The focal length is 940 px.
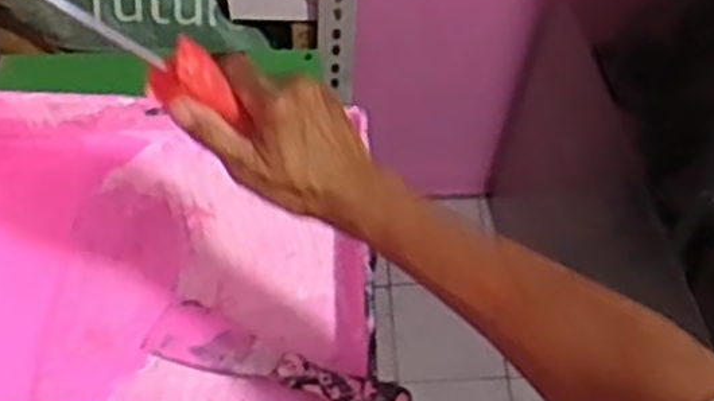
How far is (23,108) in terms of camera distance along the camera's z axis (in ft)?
2.553

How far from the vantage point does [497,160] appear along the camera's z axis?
2.839 m

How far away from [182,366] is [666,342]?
36.8 cm

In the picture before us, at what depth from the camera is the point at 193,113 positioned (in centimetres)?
53.6

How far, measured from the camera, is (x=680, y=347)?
44.3 cm

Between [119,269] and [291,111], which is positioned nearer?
[291,111]

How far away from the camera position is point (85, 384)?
2.234ft

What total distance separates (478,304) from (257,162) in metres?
0.151

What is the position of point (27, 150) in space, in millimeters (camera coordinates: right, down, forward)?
(-277, -43, 789)

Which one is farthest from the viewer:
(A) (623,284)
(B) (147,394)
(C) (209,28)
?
(A) (623,284)

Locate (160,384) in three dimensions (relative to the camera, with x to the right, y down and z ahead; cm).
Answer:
(-14.2, 13.2, 68.4)

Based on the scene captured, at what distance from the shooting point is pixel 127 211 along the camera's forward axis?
76.2 cm

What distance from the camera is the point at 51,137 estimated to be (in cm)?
79.6

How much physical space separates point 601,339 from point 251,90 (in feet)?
0.789

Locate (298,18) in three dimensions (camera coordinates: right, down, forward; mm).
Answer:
(-58, -181, 929)

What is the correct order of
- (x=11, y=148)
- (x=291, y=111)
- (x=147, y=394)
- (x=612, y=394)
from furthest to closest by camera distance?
(x=11, y=148) > (x=147, y=394) > (x=291, y=111) > (x=612, y=394)

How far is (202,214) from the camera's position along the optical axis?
77.0cm

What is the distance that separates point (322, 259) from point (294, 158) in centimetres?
21.0

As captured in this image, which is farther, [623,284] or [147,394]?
[623,284]

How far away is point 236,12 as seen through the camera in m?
0.935

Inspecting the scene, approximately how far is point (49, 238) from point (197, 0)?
11.91 inches

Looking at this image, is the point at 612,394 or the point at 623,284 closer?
the point at 612,394

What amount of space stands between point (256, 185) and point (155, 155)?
26.7 centimetres
